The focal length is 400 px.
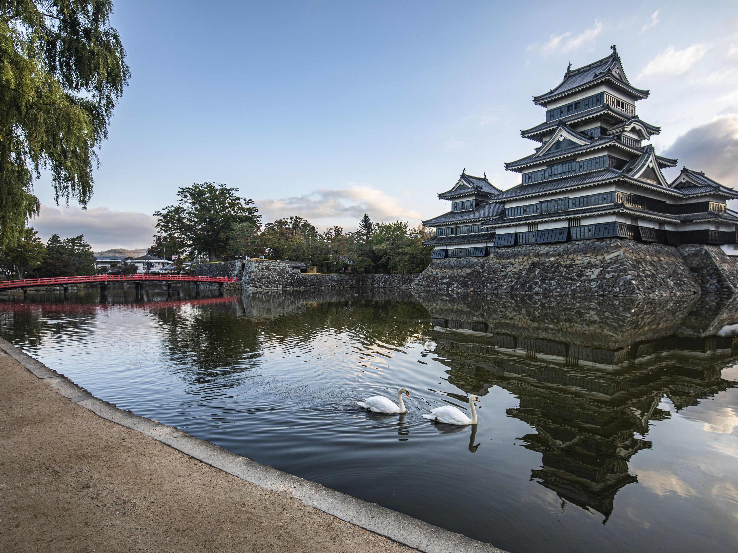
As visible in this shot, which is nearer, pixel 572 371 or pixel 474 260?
pixel 572 371

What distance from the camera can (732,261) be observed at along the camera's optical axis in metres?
31.3

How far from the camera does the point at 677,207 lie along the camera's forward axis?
3252cm

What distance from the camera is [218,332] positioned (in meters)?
15.6

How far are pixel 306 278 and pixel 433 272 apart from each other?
18724 millimetres

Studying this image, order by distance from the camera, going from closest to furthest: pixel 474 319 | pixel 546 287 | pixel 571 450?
1. pixel 571 450
2. pixel 474 319
3. pixel 546 287

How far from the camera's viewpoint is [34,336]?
48.4ft

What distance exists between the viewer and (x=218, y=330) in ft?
52.7

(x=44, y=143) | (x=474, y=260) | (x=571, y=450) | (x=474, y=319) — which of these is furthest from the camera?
(x=474, y=260)

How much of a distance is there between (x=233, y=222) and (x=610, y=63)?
46.2 m

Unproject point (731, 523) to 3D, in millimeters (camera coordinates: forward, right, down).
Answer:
(3916, 3498, 2388)

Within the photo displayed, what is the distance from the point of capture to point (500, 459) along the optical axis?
5080 millimetres

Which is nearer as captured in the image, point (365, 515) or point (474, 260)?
point (365, 515)

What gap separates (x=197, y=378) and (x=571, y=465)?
24.8ft

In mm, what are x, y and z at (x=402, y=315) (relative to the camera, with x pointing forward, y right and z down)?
(20982, 1722, 2065)

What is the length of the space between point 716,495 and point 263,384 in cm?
719

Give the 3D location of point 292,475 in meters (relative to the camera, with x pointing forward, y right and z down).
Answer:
(4.06, -0.78, 2.03)

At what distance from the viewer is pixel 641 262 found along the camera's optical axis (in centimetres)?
2612

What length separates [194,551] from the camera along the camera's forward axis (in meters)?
2.74

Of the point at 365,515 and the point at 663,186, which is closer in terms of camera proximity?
the point at 365,515

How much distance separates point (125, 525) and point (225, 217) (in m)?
57.3

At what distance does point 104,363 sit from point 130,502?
8.68 m

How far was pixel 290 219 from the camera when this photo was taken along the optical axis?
76.8 m
